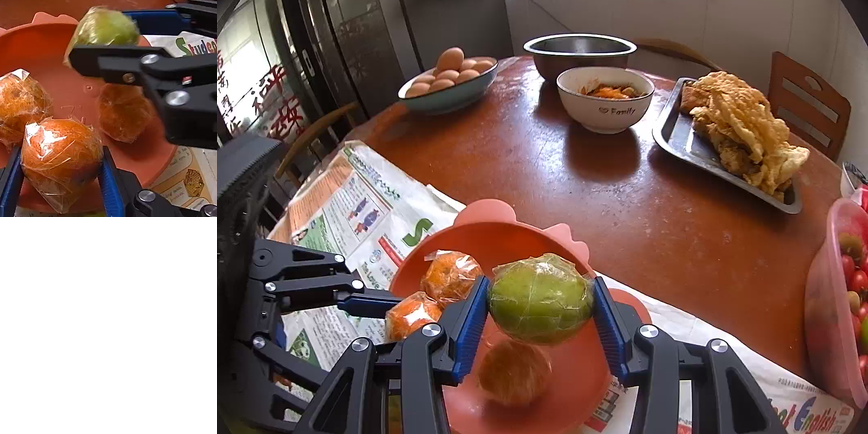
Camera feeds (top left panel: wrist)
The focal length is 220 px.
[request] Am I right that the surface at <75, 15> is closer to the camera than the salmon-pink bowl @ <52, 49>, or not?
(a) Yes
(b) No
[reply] b
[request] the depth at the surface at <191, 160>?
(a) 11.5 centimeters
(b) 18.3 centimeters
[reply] b
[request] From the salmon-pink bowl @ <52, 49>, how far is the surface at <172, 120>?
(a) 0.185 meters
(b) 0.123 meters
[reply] b
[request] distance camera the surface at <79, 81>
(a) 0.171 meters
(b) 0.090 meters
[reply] a
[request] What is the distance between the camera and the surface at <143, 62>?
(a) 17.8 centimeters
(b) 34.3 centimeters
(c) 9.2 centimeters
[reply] c
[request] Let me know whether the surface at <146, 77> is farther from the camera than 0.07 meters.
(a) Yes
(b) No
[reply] a
